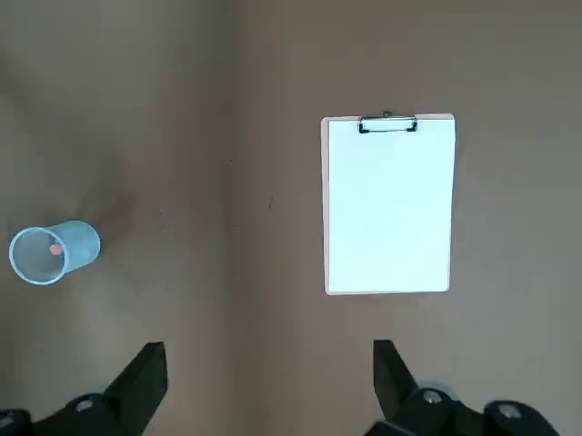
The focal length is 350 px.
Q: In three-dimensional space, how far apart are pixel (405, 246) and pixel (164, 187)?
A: 0.432 meters.
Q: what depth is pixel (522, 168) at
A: 0.594 meters.
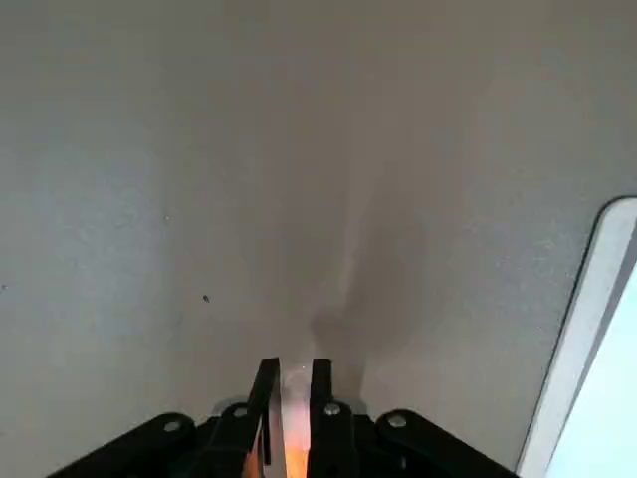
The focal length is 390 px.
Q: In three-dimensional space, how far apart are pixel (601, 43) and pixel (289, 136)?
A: 0.110 meters.
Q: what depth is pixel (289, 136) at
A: 0.148 meters.
